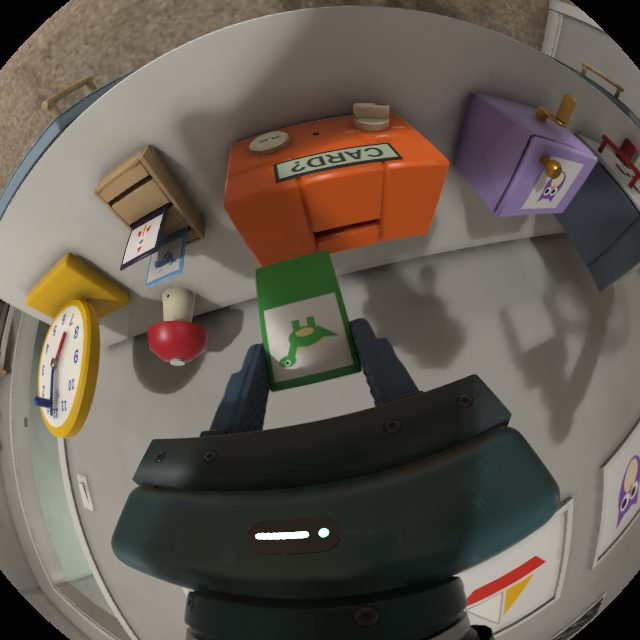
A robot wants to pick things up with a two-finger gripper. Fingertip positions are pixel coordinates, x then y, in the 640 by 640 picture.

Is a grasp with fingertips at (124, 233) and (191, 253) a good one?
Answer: Yes

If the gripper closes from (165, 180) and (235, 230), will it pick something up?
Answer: No

